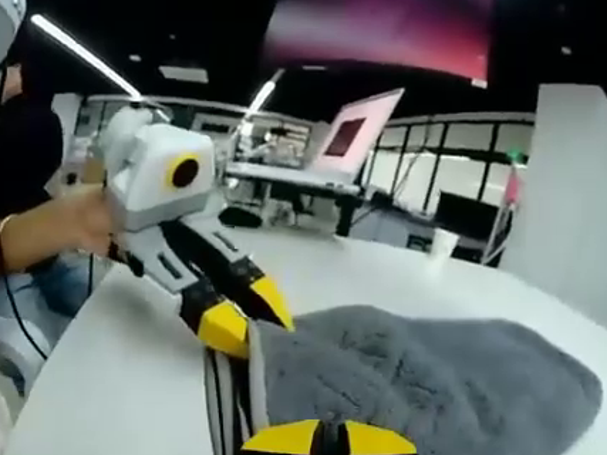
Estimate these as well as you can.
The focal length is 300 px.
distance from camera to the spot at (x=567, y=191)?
Approximately 1.84 m.

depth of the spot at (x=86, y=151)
Approximately 4.70 m.

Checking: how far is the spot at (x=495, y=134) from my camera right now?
Approximately 3.28 m.

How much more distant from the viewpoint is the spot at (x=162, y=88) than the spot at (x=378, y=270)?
Approximately 4.63 m.

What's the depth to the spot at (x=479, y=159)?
Approximately 3.51 m.

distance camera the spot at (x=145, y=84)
Approximately 5.02 m.

